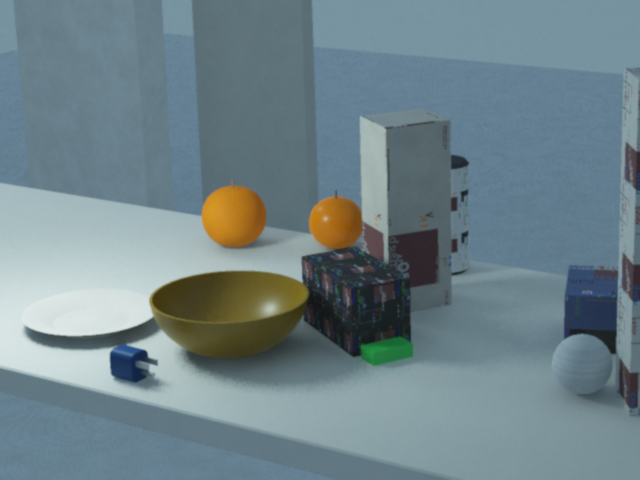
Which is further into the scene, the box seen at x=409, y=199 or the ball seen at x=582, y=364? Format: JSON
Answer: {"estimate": "box"}
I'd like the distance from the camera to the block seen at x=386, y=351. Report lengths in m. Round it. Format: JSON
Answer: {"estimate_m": 1.6}
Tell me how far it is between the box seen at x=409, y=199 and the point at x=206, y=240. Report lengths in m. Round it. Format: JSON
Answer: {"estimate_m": 0.4}
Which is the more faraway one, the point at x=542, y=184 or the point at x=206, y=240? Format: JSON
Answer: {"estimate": "point at x=542, y=184"}
